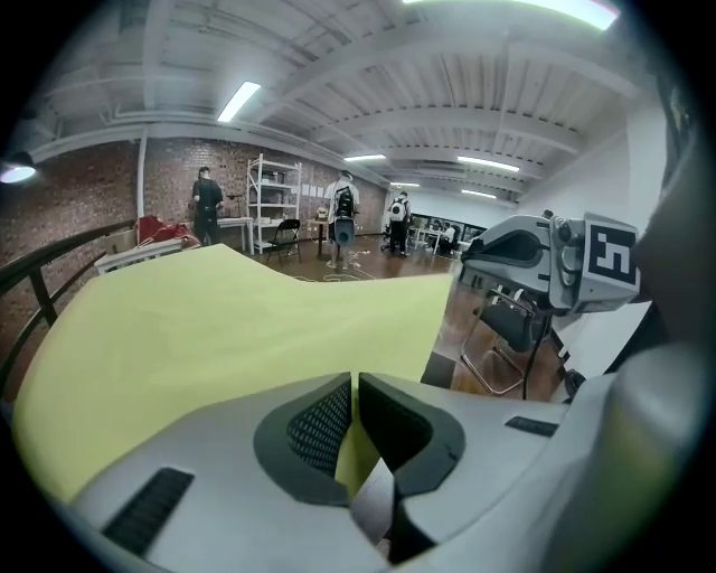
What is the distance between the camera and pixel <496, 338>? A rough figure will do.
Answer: 142 cm.
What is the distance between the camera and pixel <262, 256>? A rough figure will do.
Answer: 332 cm.
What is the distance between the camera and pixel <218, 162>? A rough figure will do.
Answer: 239 cm.
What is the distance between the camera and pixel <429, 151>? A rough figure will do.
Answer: 340 cm.
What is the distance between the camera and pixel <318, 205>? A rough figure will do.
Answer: 476 cm.
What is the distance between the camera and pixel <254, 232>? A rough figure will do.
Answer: 347 cm.
